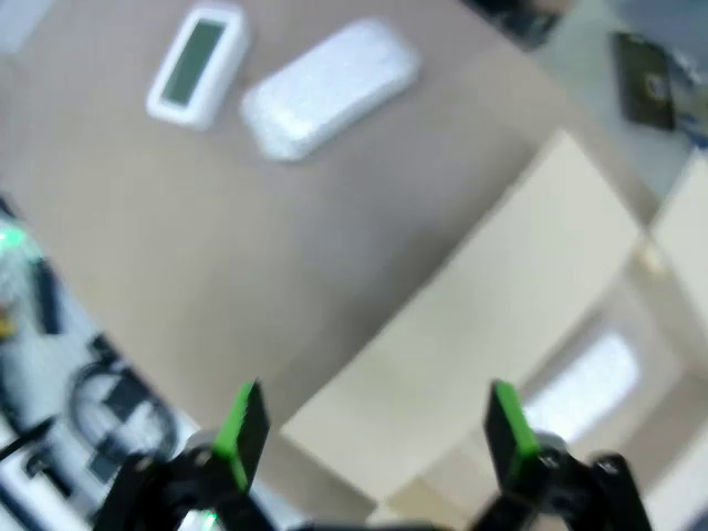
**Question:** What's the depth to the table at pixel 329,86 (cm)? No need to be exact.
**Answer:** Close to 35 centimetres.

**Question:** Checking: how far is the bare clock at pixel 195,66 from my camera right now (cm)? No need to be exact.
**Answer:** That's 36 centimetres.

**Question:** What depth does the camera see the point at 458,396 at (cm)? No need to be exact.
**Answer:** The depth is 31 centimetres.

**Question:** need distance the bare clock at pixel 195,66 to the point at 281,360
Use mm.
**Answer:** I'd say 334 millimetres.

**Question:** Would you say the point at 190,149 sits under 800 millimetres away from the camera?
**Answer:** Yes.

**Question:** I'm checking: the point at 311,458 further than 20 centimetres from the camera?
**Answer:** Yes.

